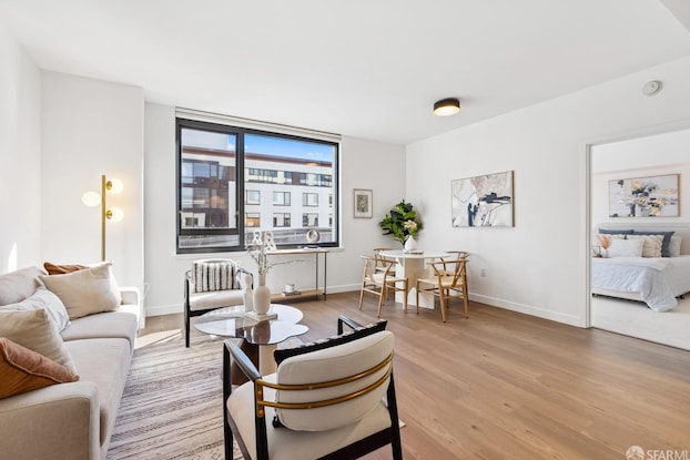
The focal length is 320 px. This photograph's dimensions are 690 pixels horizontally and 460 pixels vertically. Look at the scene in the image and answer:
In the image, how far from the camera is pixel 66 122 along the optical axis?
10.8ft

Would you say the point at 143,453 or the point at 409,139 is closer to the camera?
the point at 143,453

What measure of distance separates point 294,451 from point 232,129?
444cm

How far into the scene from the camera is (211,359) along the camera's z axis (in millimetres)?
2780

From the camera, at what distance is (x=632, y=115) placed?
126 inches

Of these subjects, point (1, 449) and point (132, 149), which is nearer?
point (1, 449)

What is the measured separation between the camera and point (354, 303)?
187 inches

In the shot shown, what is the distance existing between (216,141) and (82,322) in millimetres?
2972

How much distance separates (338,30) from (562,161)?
9.94 ft

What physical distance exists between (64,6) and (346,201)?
4.03 meters

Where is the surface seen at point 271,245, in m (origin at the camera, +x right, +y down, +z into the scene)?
(-1.13, 0.24, 4.87)

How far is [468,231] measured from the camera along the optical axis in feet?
16.2

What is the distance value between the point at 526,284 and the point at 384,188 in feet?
9.32

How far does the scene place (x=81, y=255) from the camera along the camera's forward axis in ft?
11.0

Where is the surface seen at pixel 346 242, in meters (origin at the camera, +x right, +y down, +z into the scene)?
(0.03, 0.21, 5.59)

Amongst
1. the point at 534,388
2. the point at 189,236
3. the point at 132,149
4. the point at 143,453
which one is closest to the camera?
the point at 143,453

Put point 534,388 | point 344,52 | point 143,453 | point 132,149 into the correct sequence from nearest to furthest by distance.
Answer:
1. point 143,453
2. point 534,388
3. point 344,52
4. point 132,149

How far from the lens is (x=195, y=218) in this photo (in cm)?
442

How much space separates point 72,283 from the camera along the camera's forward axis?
246 centimetres

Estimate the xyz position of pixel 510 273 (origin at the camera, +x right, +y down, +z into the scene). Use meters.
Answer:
(2.28, 0.59, 4.36)

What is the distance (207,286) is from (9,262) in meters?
1.55

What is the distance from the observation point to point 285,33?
8.32 feet

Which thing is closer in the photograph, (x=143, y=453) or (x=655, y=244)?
(x=143, y=453)
